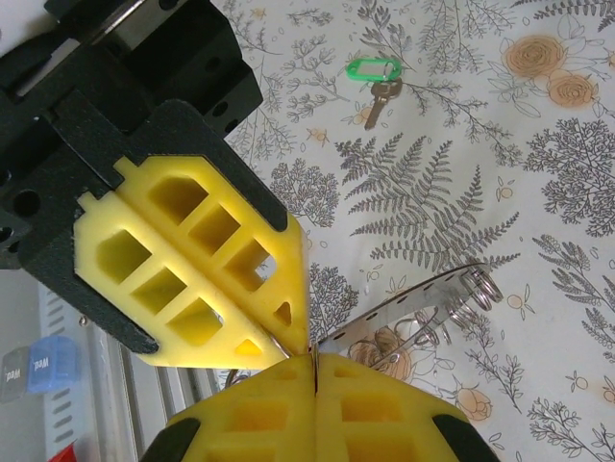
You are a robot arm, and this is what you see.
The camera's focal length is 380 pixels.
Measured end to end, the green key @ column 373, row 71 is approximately 5.0 cm.
